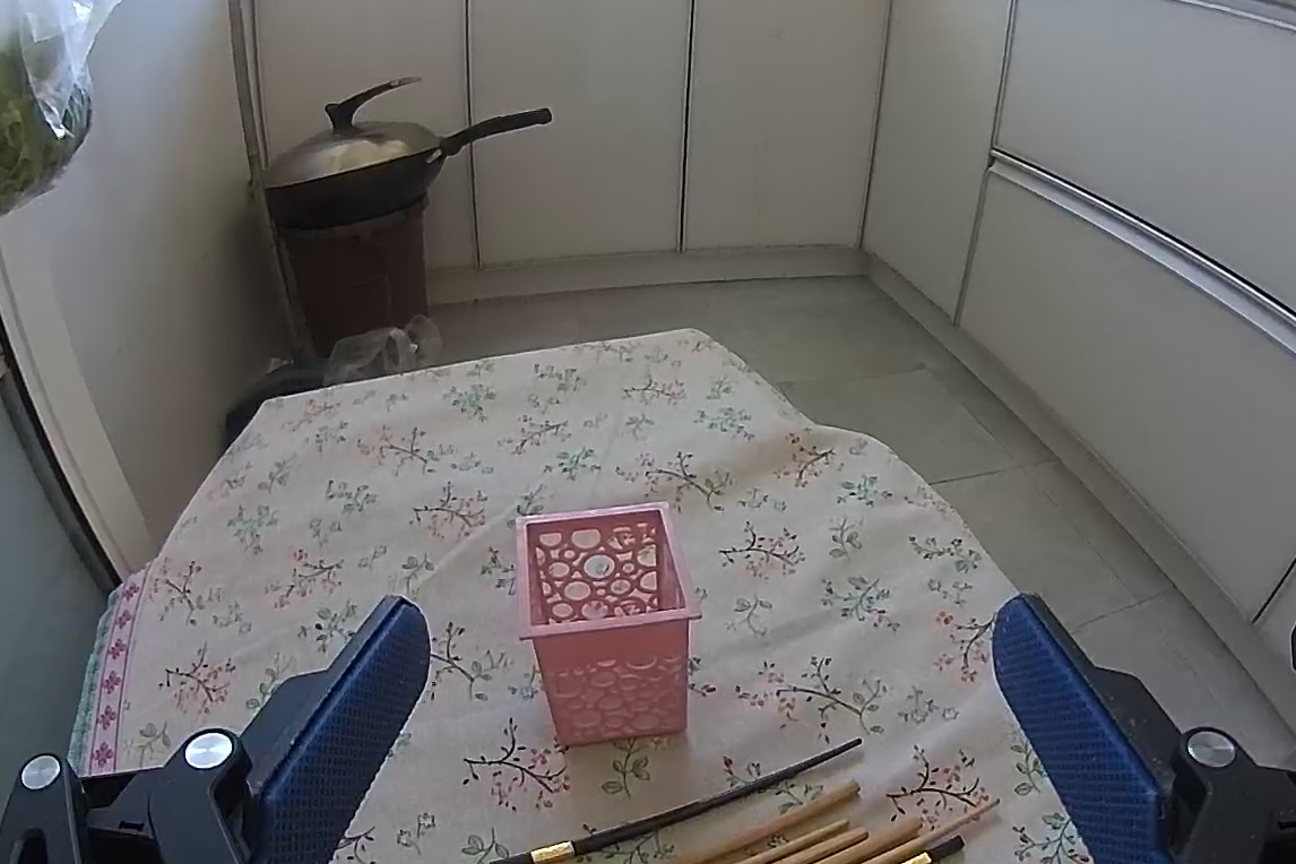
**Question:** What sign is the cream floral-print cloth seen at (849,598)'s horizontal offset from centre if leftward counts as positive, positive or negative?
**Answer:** negative

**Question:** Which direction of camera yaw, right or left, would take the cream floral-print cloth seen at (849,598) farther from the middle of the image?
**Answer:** left

